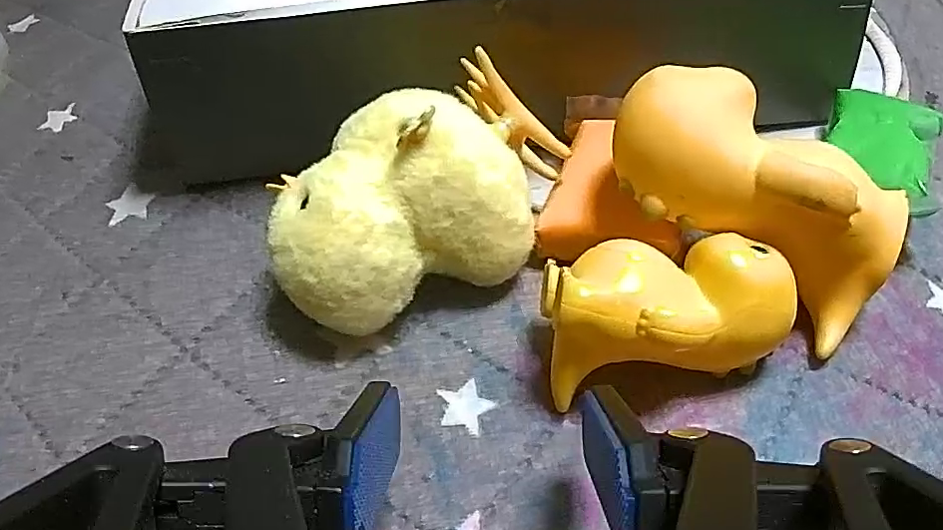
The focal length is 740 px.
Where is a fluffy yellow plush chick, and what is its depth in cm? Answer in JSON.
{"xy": [387, 220], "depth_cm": 20.2}
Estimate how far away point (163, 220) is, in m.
0.263
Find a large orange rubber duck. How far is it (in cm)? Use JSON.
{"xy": [746, 170], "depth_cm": 19.1}
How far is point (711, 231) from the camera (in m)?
0.201
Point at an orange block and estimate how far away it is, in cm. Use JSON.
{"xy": [592, 200], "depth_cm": 22.9}
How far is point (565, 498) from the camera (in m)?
0.180
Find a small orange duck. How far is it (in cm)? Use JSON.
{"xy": [667, 309], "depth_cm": 18.0}
